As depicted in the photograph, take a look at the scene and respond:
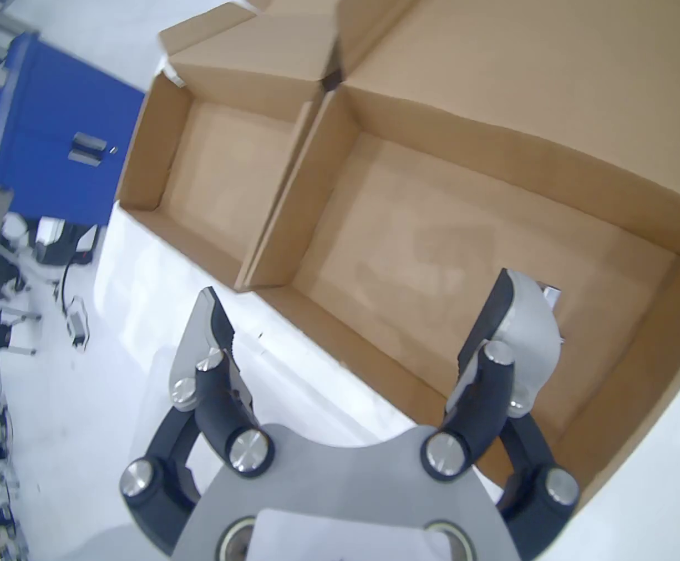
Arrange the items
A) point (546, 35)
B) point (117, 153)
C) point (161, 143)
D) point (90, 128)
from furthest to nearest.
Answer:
1. point (117, 153)
2. point (90, 128)
3. point (161, 143)
4. point (546, 35)

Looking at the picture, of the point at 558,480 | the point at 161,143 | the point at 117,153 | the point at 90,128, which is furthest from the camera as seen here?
the point at 117,153

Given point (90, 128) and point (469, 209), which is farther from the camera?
point (90, 128)

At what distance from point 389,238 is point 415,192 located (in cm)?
5.1

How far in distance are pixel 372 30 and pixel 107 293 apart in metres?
0.66

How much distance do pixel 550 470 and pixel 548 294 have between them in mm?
173

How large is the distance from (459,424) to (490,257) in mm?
206

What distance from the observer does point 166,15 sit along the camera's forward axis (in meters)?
1.75

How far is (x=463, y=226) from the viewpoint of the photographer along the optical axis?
243mm

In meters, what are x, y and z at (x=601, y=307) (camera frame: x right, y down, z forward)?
(0.208, 0.021, 0.200)

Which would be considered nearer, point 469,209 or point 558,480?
point 558,480

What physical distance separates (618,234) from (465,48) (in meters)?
0.19

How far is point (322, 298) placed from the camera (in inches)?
12.13

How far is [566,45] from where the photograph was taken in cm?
17.3

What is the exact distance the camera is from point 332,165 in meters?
0.28

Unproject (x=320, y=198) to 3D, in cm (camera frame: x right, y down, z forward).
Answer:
(-1.9, -9.2, 29.2)

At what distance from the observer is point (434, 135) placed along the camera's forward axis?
22.7 cm

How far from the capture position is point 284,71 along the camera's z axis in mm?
262

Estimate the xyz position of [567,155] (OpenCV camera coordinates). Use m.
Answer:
(0.152, -0.084, 0.166)

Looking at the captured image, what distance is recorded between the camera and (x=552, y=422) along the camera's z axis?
21.4 cm

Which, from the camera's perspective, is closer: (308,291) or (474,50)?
(474,50)

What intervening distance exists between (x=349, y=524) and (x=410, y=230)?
0.25 meters

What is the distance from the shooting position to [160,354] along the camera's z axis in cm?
30.0
